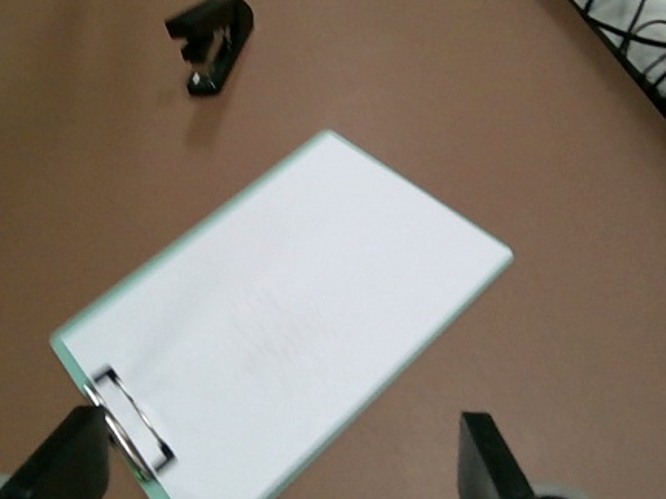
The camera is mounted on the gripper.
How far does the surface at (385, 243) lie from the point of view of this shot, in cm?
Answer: 48.8
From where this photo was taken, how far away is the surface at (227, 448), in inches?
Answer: 16.2
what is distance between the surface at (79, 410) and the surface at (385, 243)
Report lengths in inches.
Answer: 14.2
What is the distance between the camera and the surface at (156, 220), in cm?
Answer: 54.5
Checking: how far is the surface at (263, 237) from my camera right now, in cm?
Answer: 51.2
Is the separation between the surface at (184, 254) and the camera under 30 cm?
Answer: no
